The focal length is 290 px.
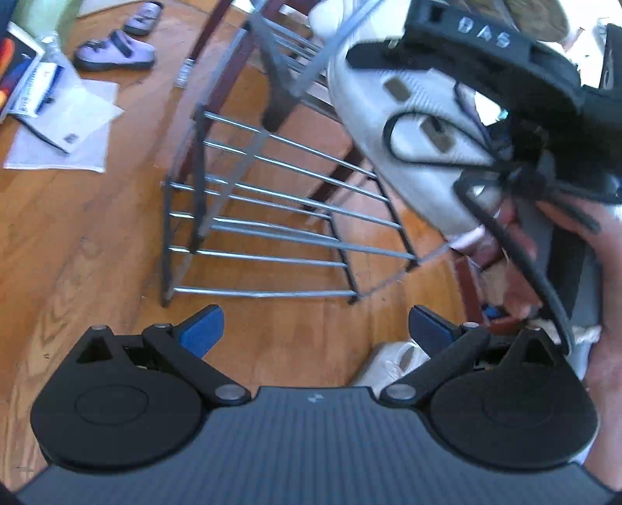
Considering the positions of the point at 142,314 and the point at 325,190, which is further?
the point at 325,190

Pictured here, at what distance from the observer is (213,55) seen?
93.7cm

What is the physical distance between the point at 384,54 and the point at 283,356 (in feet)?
1.534

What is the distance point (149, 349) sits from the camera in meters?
0.081

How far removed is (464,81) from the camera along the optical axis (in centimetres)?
12.3

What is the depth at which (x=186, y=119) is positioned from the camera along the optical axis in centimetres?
65.2

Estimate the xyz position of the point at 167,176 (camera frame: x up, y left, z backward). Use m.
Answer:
(0.132, 0.282, -0.498)

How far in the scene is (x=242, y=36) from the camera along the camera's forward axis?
330 mm

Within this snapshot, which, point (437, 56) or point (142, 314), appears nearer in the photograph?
point (437, 56)

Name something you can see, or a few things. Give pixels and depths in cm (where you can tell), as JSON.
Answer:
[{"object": "white clog", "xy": [412, 128]}, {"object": "metal shoe rack", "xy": [272, 218]}, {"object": "white sneaker", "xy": [393, 363], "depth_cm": 52.1}, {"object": "wooden floor", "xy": [89, 249], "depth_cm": 36.0}]

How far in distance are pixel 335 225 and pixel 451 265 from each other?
0.719 meters

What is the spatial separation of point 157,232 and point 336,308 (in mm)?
397

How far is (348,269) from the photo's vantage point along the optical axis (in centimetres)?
68.1

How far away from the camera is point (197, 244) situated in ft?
0.979

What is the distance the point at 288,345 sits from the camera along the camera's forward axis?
0.499m

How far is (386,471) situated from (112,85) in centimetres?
86.6

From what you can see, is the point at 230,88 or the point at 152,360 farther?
the point at 230,88

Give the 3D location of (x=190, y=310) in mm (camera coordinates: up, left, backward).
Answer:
(-105, 196, -424)
